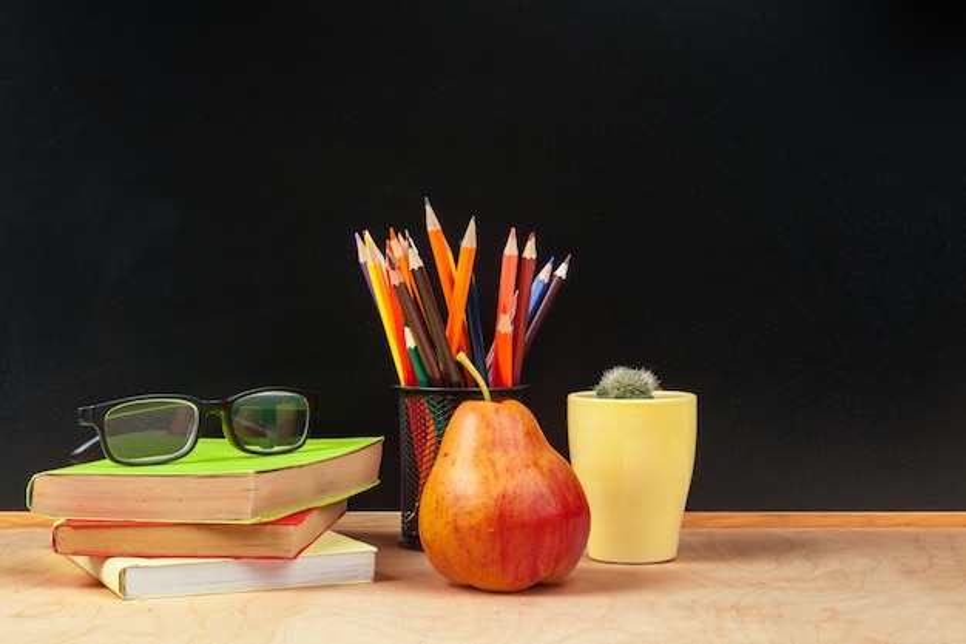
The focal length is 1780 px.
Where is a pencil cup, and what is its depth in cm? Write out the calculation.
Pixel: (426, 442)
Edges: (400, 544), (449, 388)
Size in the image = sqrt((449 - 400)**2 + (544 - 388)**2) = 164 px
True size ~ 10.4 cm
Depth = focal length * true size / size in the image = 1780 * 10.4 / 164 = 112.9 cm
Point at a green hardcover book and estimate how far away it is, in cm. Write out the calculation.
Pixel: (212, 484)
Edges: (27, 499), (378, 468)
Size in the image = sqrt((378 - 27)**2 + (499 - 468)**2) = 352 px
True size ~ 20.4 cm
Depth = focal length * true size / size in the image = 1780 * 20.4 / 352 = 103.2 cm
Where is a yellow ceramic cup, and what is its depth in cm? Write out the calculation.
Pixel: (633, 471)
Edges: (631, 400), (638, 562)
Size in the image = sqrt((638 - 631)**2 + (562 - 400)**2) = 162 px
True size ~ 9.9 cm
Depth = focal length * true size / size in the image = 1780 * 9.9 / 162 = 108.8 cm
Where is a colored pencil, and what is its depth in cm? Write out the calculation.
Pixel: (523, 301)
Edges: (514, 383), (531, 233)
Size in the image = sqrt((531 - 514)**2 + (383 - 233)**2) = 151 px
True size ~ 9.5 cm
Depth = focal length * true size / size in the image = 1780 * 9.5 / 151 = 112.0 cm
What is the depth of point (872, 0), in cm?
121.6
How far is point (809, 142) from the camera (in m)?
1.218
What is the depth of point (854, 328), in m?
1.217
